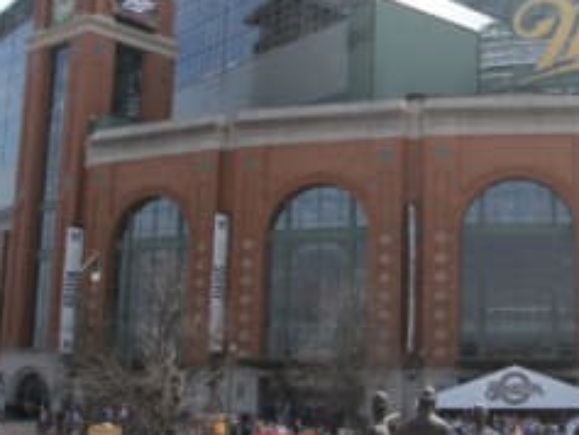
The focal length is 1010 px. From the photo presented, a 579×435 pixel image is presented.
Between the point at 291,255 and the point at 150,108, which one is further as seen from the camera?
the point at 150,108

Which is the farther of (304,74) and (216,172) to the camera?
(304,74)

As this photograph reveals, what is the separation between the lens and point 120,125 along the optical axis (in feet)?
221

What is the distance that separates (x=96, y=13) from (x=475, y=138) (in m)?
29.0

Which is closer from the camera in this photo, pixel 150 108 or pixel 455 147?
pixel 455 147

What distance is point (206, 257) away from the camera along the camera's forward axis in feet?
189

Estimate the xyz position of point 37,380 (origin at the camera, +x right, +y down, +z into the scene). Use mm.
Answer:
(-15193, 10062, 65880)

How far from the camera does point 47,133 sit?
231 ft

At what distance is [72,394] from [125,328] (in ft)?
20.0

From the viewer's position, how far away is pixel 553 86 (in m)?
56.5

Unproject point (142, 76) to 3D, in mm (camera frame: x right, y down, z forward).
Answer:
(-9628, -9494, 71310)

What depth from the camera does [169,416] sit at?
107 feet

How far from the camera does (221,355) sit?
54319mm

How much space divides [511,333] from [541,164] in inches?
357

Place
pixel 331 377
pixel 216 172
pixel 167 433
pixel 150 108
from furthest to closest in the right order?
1. pixel 150 108
2. pixel 216 172
3. pixel 331 377
4. pixel 167 433

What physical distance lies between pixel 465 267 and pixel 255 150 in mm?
13908

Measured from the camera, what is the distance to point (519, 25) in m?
57.5

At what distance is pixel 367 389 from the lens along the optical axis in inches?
1932

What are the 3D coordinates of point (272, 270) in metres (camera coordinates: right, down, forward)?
(-0.84, 2.91, 56.68)

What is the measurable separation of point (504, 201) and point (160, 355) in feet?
75.1

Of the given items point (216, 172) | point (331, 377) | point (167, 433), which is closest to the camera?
point (167, 433)

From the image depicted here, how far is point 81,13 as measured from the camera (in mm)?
69362

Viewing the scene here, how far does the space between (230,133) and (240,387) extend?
1440cm
